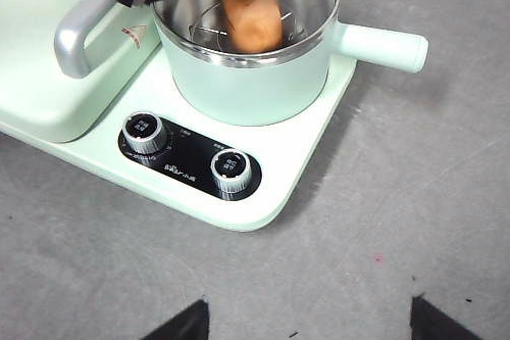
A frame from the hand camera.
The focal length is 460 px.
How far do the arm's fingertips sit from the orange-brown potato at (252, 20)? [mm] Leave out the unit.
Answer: 322
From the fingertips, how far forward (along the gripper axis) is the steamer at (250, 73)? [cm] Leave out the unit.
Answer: 27.3
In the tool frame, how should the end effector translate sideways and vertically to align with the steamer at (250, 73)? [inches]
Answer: 1.8 to the left / 1.4 up
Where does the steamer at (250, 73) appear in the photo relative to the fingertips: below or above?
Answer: above
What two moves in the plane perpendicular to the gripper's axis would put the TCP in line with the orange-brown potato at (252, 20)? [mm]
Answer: 47 to the left / 75 up
